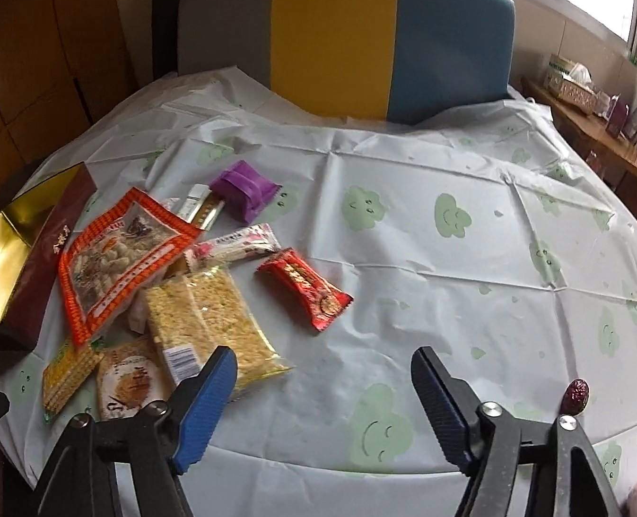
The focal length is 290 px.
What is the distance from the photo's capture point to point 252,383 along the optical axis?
0.571ft

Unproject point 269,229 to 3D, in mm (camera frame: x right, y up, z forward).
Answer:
(-47, 27, 274)

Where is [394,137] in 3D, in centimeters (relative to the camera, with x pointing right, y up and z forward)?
(11.0, 17.8, 38.9)

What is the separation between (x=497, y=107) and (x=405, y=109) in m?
0.286

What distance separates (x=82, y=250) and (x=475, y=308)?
1.357 ft

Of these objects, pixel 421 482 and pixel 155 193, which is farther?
pixel 155 193

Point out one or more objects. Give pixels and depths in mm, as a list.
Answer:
- round tabletop (424,233): 277 mm
- purple packet (244,188): 276 mm
- red bar (306,288): 222 mm
- yellow noodle-like packet (216,318): 193 mm

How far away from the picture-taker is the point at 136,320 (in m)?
0.203

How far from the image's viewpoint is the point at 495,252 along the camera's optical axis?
0.860 ft

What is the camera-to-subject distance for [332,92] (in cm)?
80.0

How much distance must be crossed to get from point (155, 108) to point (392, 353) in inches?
24.62

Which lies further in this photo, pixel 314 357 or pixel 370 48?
pixel 370 48

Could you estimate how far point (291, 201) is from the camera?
0.305 meters

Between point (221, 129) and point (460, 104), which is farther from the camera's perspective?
point (460, 104)

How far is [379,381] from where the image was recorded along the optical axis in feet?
0.620

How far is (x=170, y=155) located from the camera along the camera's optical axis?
1.137ft

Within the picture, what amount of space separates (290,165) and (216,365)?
0.290m

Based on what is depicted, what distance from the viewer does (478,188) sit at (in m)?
0.323
